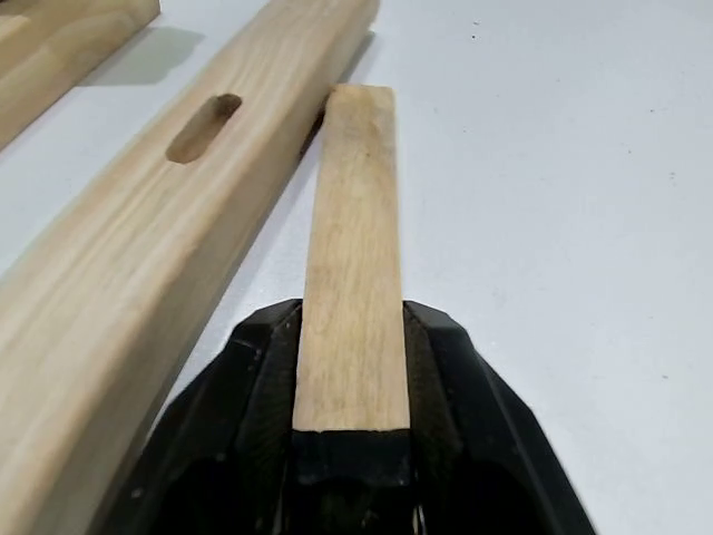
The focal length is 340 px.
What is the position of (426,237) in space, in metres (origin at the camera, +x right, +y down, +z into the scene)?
(0.024, -0.017, 0.115)

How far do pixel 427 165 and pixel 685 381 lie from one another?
10.5cm

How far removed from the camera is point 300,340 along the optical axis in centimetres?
8.4

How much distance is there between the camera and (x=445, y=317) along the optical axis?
0.262 feet

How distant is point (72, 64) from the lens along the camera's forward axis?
0.143 meters

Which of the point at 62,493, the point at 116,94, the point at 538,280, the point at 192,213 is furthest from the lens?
the point at 116,94

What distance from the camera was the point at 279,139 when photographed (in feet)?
0.356

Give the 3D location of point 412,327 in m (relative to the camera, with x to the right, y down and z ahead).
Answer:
(0.014, 0.010, 0.083)

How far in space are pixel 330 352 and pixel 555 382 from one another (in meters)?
0.064

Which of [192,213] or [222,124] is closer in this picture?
[192,213]

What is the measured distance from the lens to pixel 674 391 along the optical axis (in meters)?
0.094

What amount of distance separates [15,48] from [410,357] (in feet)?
0.599

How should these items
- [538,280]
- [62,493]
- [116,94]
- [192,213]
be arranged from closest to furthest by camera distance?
1. [62,493]
2. [192,213]
3. [538,280]
4. [116,94]

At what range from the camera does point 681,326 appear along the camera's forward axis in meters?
0.103

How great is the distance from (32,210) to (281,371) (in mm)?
111

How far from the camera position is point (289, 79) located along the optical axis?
0.115m

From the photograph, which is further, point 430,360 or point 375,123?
point 375,123

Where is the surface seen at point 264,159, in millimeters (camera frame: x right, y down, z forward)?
(-27, -39, 103)

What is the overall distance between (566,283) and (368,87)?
0.106 m

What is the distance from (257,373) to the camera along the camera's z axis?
63 mm

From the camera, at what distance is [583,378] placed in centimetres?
9.5

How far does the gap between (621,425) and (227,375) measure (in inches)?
3.92

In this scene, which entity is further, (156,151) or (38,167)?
(38,167)
